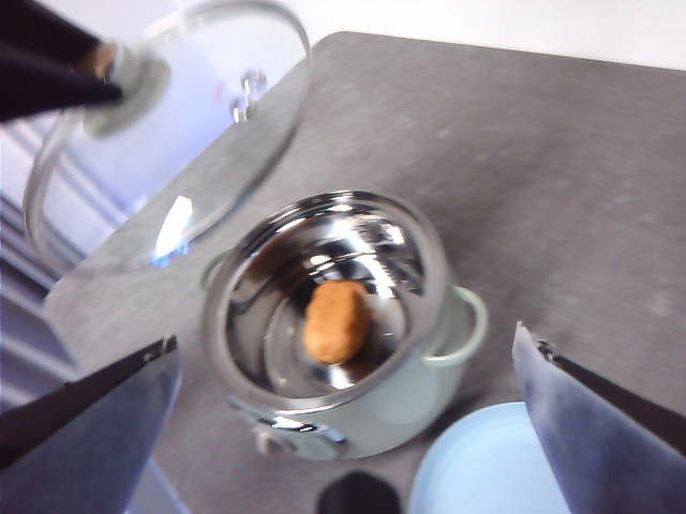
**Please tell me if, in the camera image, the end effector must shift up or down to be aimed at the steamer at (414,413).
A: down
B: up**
A

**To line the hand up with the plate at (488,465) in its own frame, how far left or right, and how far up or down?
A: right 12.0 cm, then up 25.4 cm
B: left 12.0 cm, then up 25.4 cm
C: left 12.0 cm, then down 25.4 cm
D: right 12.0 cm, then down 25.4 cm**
D

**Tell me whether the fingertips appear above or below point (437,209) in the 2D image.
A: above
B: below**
B

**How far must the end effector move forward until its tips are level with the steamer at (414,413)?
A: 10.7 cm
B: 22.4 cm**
B

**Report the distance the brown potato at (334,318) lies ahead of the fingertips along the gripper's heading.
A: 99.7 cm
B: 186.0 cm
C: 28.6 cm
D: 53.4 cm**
C

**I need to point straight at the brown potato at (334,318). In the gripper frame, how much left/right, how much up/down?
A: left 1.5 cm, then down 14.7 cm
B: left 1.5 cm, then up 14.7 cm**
A

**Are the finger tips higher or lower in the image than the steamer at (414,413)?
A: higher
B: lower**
A

